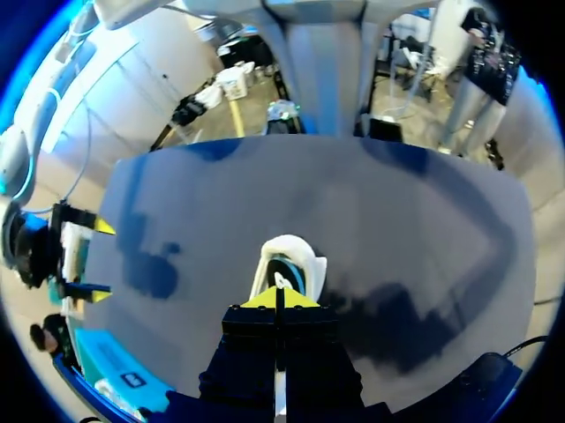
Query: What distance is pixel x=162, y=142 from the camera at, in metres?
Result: Roughly 1.830 m from the viewpoint.
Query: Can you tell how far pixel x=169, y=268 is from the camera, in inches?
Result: Estimated at 13.5 in.
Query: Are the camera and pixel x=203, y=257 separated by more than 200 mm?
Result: yes
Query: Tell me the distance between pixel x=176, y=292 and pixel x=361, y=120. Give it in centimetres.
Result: Around 111.6 cm.
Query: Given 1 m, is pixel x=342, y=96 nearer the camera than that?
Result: yes
